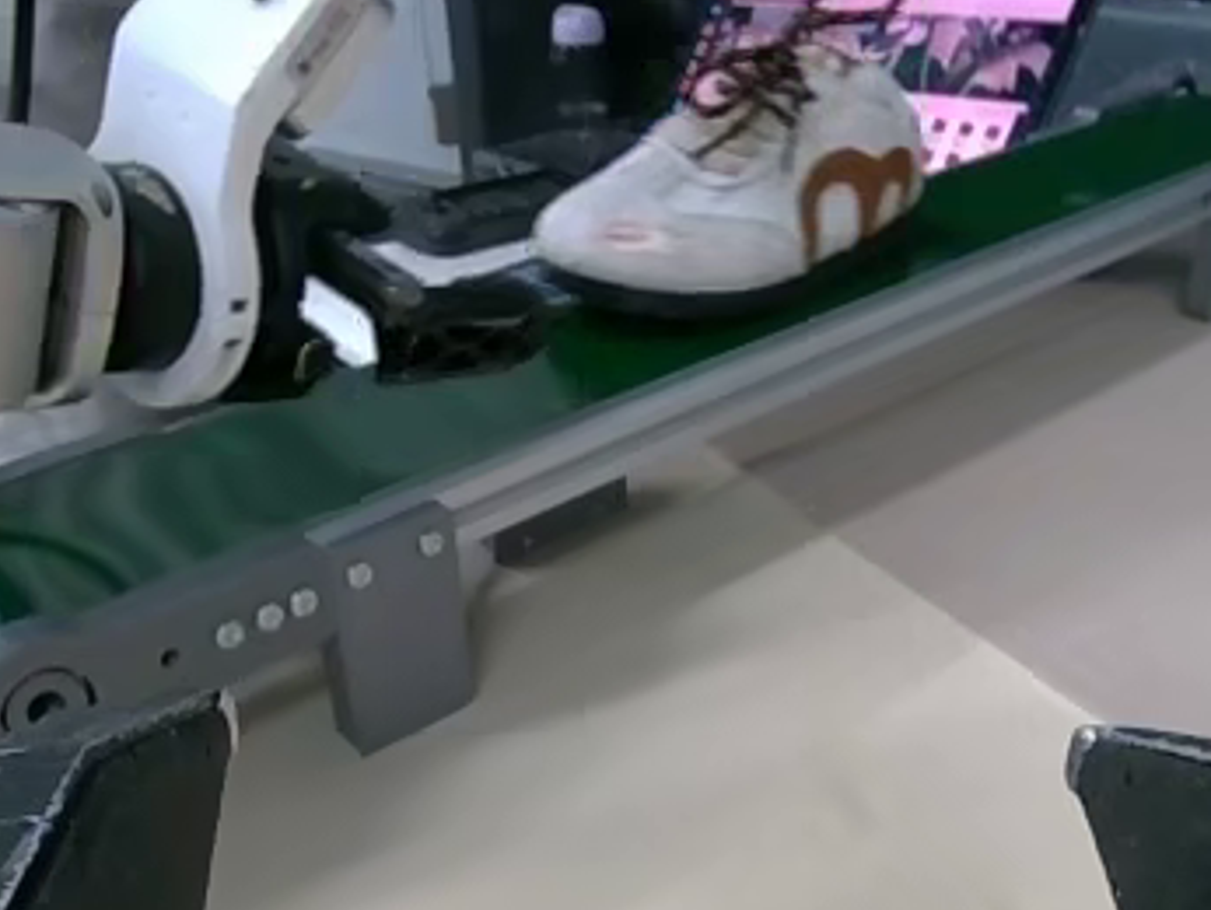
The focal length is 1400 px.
### Checking: how far is the sneaker seen at [782, 169] from my camera right now?
45.9cm

### Looking at the sneaker seen at [782, 169], how wide is it?
7.6cm

